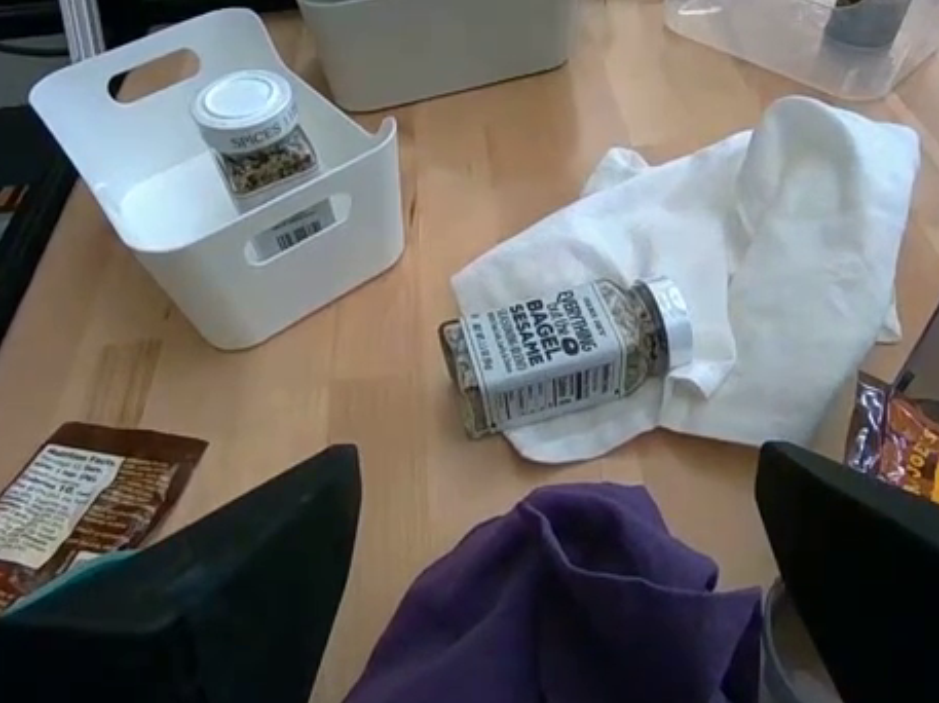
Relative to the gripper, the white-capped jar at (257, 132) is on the left.
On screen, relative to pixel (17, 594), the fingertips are higher.
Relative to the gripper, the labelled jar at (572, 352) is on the right.
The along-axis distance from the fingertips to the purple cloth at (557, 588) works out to 65 millimetres.
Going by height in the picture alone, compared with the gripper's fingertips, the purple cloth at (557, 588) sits lower.
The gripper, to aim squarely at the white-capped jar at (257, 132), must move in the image up.
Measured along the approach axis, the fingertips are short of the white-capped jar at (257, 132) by 208 millimetres.
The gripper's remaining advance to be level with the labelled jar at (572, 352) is 170 millimetres.
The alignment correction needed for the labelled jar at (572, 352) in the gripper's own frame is 22 millimetres right and 40 millimetres down.
